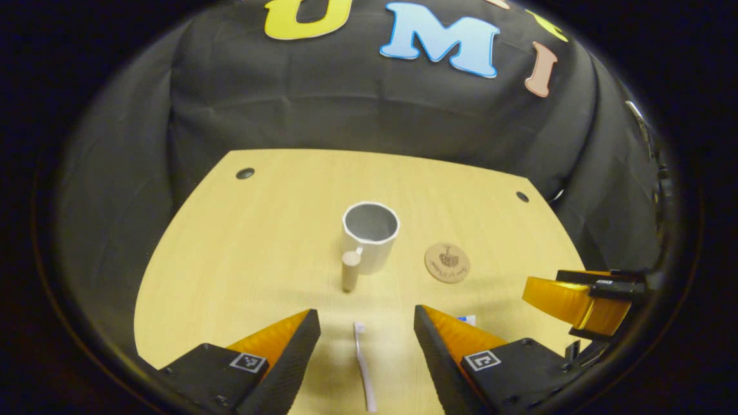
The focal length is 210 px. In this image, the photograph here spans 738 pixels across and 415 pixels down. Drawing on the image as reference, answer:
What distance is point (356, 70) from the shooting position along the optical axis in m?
0.492

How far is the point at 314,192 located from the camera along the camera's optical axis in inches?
18.55

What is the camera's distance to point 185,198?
75.3 cm

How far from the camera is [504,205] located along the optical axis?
0.503 metres

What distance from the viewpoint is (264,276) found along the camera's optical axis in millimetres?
286

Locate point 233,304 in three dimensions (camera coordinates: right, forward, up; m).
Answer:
(-0.214, 0.235, -0.173)

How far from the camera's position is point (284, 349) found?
0.251ft

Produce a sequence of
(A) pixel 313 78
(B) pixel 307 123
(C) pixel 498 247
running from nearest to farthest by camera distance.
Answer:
(C) pixel 498 247 < (A) pixel 313 78 < (B) pixel 307 123

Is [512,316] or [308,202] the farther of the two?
[308,202]

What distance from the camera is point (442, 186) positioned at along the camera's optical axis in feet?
1.763

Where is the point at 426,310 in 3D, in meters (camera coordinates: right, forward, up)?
(0.043, 0.130, -0.086)

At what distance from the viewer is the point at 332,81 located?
1.699ft

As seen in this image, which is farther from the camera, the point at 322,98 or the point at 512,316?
the point at 322,98

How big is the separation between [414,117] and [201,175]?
963 millimetres

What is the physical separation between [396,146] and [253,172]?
0.475 m

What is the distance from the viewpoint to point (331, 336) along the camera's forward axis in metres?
0.227

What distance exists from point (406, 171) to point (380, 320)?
45.6 centimetres

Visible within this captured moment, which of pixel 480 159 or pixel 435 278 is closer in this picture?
pixel 435 278

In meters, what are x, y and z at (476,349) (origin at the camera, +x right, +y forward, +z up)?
(0.057, 0.069, -0.081)

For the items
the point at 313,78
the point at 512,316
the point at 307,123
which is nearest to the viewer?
the point at 512,316

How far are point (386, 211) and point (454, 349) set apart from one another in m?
0.246

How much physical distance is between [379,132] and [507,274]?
1.936ft

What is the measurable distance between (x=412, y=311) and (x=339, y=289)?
0.396 ft
